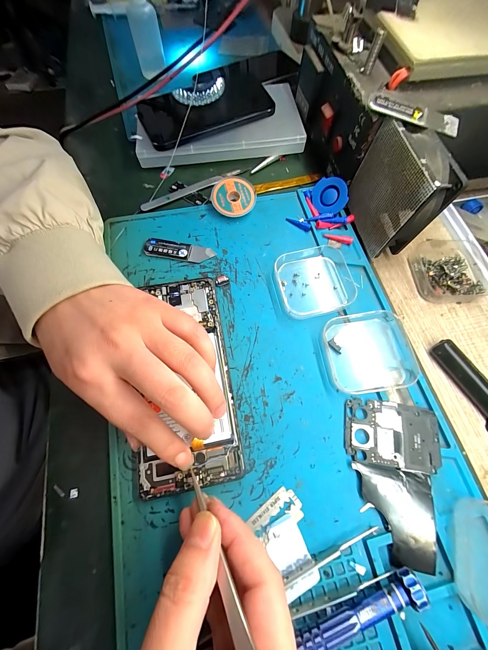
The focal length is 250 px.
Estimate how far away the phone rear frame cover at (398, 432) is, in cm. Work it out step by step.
Edge pixels: (345, 427), (440, 444)
Physical size: about 7.2 cm
Apparent size = sqrt((440 - 345)^2 + (444 - 427)^2) = 97 px
Distance from the camera = focal length * physical size / apparent size = 250 * 7.2 / 97 = 18.6 cm
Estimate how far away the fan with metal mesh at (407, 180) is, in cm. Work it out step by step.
Edge pixels: (355, 226), (442, 141)
Physical size: about 10.6 cm
Apparent size = sqrt((442 - 355)^2 + (226 - 141)^2) = 122 px
Distance from the camera = focal length * physical size / apparent size = 250 * 10.6 / 122 = 21.7 cm
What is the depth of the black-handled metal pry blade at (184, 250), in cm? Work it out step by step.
Edge pixels: (144, 244), (215, 256)
Physical size: about 7.0 cm
Apparent size = sqrt((215 - 144)^2 + (256 - 244)^2) = 72 px
Distance from the camera = focal length * physical size / apparent size = 250 * 7.0 / 72 = 24.3 cm
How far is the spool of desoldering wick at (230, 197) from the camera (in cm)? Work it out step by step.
Edge pixels: (210, 196), (256, 196)
Physical size: about 4.8 cm
Apparent size = 256 - 210 = 46 px
Distance from the camera = focal length * physical size / apparent size = 250 * 4.8 / 46 = 26.1 cm
